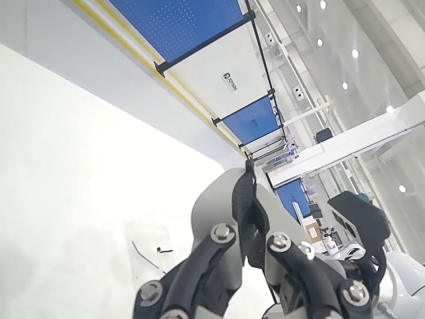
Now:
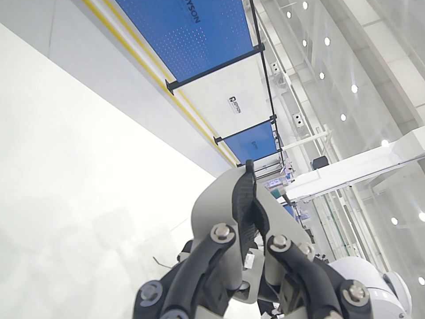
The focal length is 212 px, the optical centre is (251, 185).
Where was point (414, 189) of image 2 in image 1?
[422, 155]
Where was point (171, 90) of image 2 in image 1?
[162, 73]
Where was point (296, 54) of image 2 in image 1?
[291, 21]
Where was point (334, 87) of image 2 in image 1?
[333, 54]
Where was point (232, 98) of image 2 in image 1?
[227, 75]
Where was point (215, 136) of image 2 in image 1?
[213, 118]
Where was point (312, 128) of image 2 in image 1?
[313, 100]
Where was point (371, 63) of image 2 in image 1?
[371, 23]
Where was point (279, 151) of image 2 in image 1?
[281, 127]
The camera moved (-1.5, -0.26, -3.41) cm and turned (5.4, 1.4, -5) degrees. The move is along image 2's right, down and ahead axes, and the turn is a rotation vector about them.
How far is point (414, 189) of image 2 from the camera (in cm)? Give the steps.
In image 1: (422, 155)
Lens distortion: too large to triangulate
Depth by eye ≈ 410.1 cm
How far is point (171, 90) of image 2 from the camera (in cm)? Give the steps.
In image 1: (162, 73)
Lens distortion: small
With the camera's turn undone = (162, 73) rotated by (-5.4, -1.4, 5) degrees = (169, 89)
Disparity in x = 169 - 171 = -2 px, too small to triangulate
Depth by eye ≈ 237.0 cm
